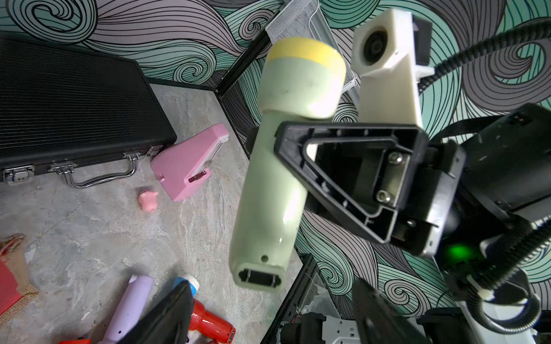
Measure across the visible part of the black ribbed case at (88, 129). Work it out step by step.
Physical size ≈ 25.4 cm
Edge pixels: (88, 51), (88, 186)
Apparent size = 186 − 51 = 135 px
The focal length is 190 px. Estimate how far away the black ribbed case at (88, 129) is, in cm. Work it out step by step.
Distance = focal length × physical size ÷ apparent size = 190 × 25.4 ÷ 135 = 35.7 cm
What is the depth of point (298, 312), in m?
0.60
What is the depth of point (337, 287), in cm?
77.1
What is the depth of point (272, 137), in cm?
10.3
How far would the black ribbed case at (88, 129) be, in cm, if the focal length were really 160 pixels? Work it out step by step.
Distance = focal length × physical size ÷ apparent size = 160 × 25.4 ÷ 135 = 30.1 cm
